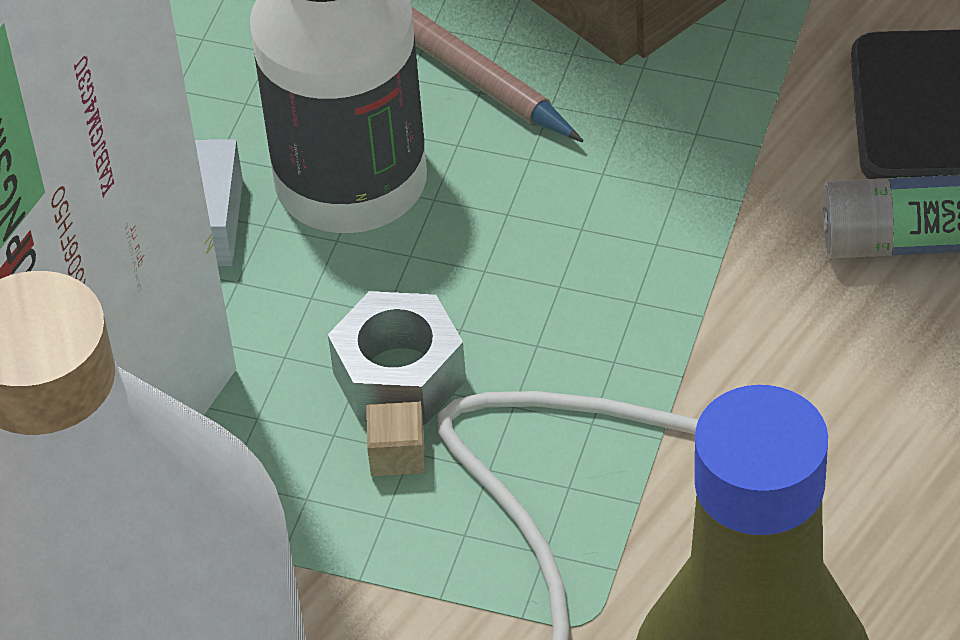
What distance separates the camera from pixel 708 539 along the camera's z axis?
0.686 metres

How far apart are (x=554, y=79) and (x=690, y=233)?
0.088m

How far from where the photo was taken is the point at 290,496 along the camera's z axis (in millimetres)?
952

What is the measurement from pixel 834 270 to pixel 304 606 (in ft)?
0.714

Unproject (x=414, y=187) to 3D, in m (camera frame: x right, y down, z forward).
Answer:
(-0.023, -0.046, 1.024)

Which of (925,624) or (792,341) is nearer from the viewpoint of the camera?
(925,624)

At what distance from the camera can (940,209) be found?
3.232 feet

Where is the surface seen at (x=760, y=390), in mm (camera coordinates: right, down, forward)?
(64, 16, 678)

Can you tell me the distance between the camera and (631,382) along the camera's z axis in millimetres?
975

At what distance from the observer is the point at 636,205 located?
1.024m

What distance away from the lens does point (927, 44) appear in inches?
41.55

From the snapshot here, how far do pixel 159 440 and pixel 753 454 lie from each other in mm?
136

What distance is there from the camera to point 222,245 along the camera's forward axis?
100.7 centimetres

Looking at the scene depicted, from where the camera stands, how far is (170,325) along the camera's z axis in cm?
92.7

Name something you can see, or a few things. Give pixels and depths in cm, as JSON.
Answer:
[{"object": "nut", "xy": [395, 330], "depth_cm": 98.1}, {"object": "cube", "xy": [395, 439], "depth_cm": 94.2}]

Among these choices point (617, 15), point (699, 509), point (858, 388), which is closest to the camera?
point (699, 509)

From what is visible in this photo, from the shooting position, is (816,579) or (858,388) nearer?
(816,579)

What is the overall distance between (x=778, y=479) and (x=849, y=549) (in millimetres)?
274
